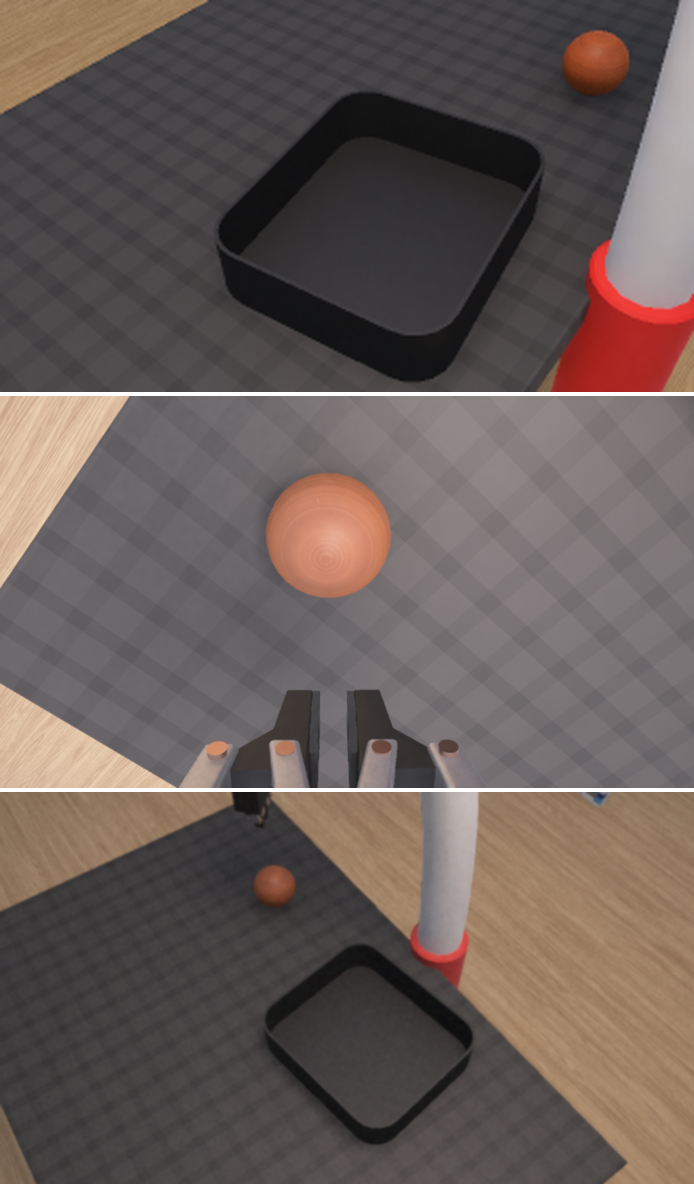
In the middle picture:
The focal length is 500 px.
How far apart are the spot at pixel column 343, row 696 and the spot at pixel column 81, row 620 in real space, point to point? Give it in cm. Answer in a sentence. I get 18.4 centimeters.
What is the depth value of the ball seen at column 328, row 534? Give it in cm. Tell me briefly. Depth: 23.4 centimeters.
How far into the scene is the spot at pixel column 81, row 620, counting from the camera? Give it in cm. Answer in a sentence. That's 32.8 centimeters.
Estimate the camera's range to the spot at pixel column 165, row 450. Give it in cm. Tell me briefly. About 28.1 centimeters from the camera.
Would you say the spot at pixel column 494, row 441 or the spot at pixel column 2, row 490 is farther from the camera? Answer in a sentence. It's the spot at pixel column 2, row 490.
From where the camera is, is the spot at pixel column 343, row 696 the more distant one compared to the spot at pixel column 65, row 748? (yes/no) No.
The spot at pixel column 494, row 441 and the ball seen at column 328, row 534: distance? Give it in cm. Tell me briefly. Looks like 11.7 centimeters.
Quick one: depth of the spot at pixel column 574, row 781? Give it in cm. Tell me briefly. Depth: 38.9 centimeters.
